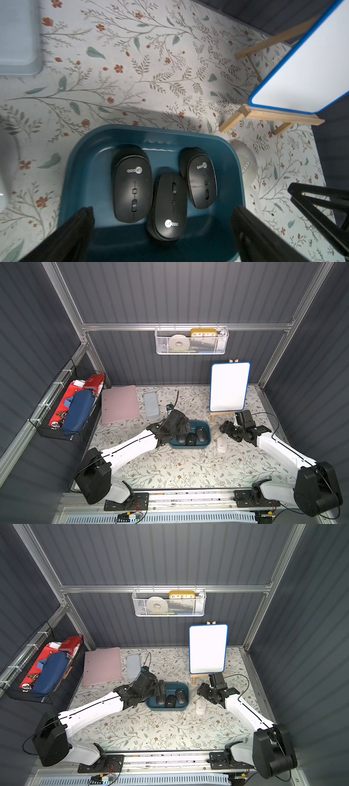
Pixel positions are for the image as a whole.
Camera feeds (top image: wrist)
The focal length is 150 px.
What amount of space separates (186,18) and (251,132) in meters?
0.31

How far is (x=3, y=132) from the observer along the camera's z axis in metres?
0.17

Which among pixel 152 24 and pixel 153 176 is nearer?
pixel 153 176

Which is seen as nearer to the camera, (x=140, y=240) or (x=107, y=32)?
(x=140, y=240)

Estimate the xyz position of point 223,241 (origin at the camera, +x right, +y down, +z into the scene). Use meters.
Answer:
(0.071, 0.154, 0.227)

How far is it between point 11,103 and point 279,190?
54.1 cm

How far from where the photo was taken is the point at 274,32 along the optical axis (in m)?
0.57

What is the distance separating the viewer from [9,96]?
7.01 inches

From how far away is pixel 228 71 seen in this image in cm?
39.6

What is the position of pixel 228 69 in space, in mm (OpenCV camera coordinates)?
(139, -152, 399)

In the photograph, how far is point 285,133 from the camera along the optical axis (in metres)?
0.44

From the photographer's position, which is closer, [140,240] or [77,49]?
[140,240]

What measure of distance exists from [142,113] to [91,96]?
0.09 m

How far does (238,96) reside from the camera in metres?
0.39

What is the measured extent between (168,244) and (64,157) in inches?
7.44

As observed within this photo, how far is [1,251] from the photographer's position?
0.15 metres

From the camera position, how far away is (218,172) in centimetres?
27.9

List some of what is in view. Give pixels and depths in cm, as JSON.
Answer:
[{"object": "mice", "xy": [132, 188], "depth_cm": 19.9}, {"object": "dark teal storage box", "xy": [78, 159], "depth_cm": 15.9}]
